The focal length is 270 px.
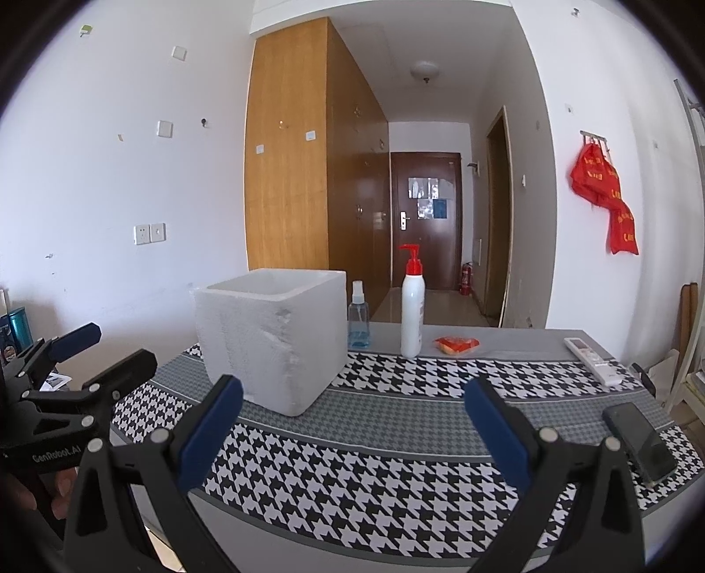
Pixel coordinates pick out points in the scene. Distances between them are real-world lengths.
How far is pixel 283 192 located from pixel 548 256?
5.153 ft

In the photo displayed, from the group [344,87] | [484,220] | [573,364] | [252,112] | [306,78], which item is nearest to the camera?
[573,364]

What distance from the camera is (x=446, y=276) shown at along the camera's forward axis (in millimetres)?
3768

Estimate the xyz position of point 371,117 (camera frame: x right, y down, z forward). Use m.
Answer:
(0.196, -1.904, 2.359)

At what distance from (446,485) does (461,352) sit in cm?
27.5

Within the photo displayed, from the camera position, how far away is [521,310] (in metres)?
1.600

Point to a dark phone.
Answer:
(641, 440)

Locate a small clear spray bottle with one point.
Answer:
[359,319]

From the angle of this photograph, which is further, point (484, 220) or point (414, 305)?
point (484, 220)

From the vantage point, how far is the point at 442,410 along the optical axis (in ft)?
1.069

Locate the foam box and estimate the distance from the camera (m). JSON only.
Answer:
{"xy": [273, 339], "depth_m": 0.290}

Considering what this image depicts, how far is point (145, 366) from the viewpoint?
117 millimetres

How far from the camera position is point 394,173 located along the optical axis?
3566mm

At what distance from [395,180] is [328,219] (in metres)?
2.551

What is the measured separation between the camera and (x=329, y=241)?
5.053 ft

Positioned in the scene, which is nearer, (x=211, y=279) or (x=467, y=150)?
(x=211, y=279)

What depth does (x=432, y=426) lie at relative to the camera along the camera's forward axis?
0.970 feet

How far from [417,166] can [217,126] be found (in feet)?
9.720

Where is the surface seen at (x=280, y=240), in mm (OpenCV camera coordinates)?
(-451, -365, 1603)

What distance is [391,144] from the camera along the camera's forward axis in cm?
345.4
